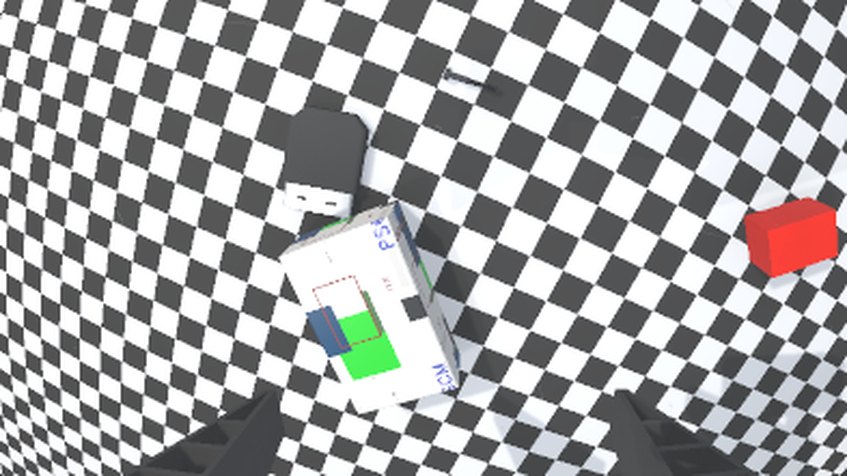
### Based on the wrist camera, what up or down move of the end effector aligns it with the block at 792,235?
Moving 3.3 cm up aligns it.

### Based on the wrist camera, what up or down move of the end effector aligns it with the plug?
Moving 6.2 cm up aligns it.

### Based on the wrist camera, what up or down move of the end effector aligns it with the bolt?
Moving 9.4 cm up aligns it.

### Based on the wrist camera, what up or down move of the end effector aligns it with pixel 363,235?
Moving 3.3 cm up aligns it.

